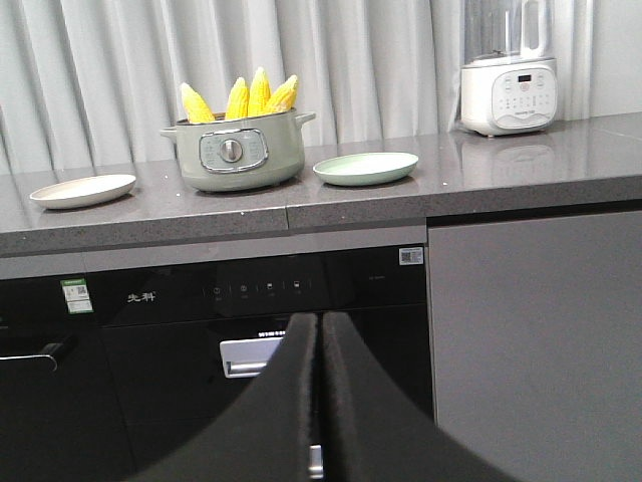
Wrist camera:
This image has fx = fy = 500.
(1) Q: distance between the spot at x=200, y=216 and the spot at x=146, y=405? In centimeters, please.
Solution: roughly 41.0 cm
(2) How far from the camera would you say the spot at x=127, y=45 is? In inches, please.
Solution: roughly 53.4 in
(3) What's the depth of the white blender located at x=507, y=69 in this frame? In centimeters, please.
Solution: roughly 114.4 cm
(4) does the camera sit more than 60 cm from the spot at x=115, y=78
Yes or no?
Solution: yes
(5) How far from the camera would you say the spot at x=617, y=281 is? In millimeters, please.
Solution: roughly 835 mm
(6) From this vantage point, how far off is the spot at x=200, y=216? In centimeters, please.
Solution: roughly 82.6 cm
